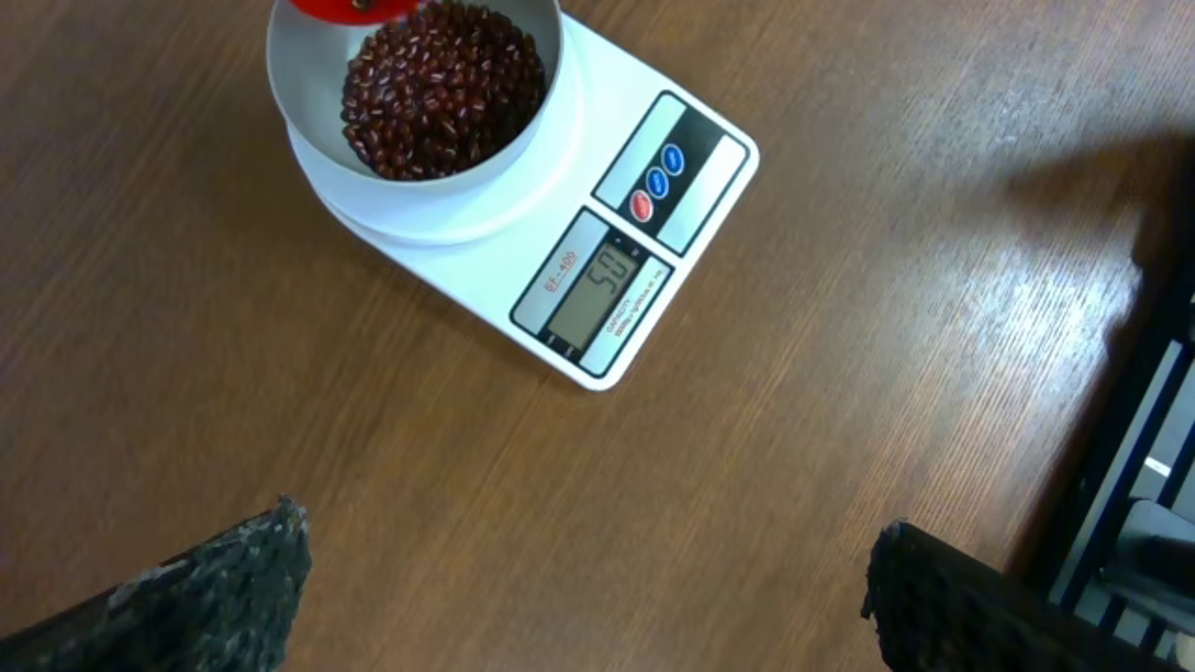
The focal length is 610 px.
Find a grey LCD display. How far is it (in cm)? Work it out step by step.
Position in the image: (607, 273)
Edge pixels: (562, 339), (623, 252)
Size in the image = √((623 - 562)² + (339 - 252)²) = 106 px
Real size ≈ 5.3 cm
Distance = focal length × real size / size in the image = 610 × 5.3 / 106 = 30.5 cm
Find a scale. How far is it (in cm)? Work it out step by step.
Position in the image: (562, 249)
Edge pixels: (433, 287), (599, 36)
Size in the image = √((599 - 433)² + (287 - 36)²) = 301 px
Real size ≈ 15.3 cm
Distance = focal length × real size / size in the image = 610 × 15.3 / 301 = 31.0 cm
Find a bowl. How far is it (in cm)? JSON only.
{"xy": [312, 47], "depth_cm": 27.2}
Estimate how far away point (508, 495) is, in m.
0.307
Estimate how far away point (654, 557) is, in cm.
30.4
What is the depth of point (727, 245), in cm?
32.1
